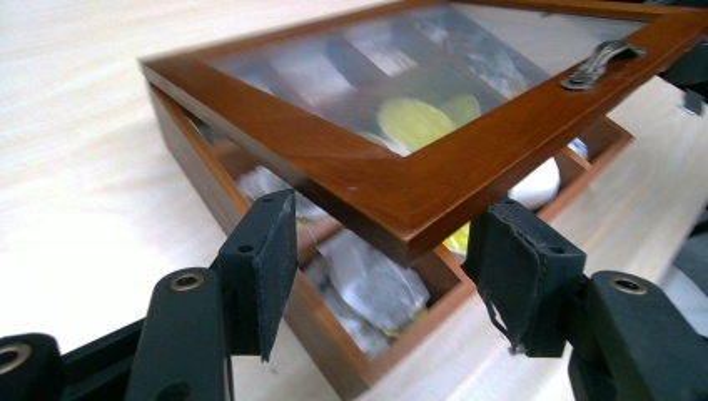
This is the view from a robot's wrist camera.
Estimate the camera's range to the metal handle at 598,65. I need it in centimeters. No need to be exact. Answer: ~15 cm
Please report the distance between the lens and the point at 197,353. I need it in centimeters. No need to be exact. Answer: ~5 cm
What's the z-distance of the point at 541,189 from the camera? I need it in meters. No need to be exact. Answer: ~0.22 m
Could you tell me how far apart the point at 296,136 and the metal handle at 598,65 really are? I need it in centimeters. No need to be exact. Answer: ~13 cm
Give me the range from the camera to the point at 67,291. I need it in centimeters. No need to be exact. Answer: ~18 cm
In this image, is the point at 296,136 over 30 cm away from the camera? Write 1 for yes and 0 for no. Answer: 0
